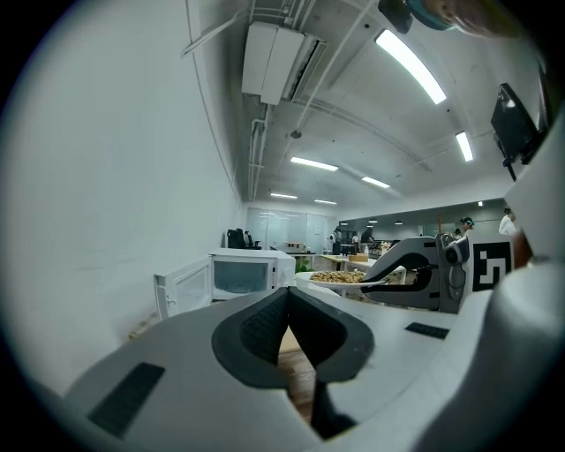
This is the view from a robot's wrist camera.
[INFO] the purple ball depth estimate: Not visible.
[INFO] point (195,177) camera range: 95 centimeters.
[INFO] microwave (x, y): (240,274)
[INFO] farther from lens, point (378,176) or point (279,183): Point (279,183).
